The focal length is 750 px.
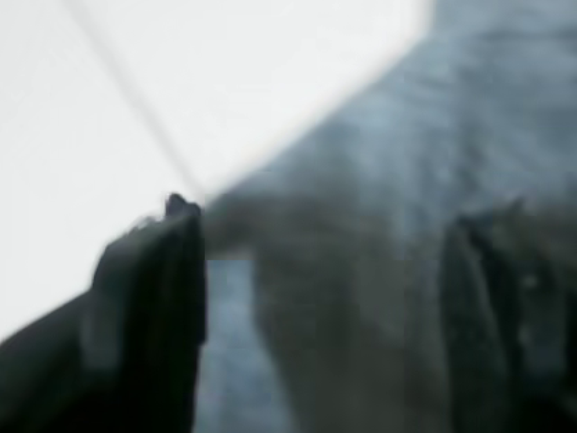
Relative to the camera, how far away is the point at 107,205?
0.168 m

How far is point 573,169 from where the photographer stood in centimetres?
11.1

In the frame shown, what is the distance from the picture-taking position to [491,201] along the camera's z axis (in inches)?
4.57

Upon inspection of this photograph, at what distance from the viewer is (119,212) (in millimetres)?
166

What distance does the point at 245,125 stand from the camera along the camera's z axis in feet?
0.485

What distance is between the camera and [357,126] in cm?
12.9

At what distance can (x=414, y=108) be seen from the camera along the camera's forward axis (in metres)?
0.124

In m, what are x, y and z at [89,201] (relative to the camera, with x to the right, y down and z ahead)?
(-0.044, -0.003, 0.172)

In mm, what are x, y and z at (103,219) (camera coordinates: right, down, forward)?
(-40, 1, 169)

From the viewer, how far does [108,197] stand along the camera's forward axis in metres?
0.169

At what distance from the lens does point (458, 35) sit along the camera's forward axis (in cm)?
12.3

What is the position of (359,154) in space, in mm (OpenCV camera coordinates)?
(12, -10, 129)
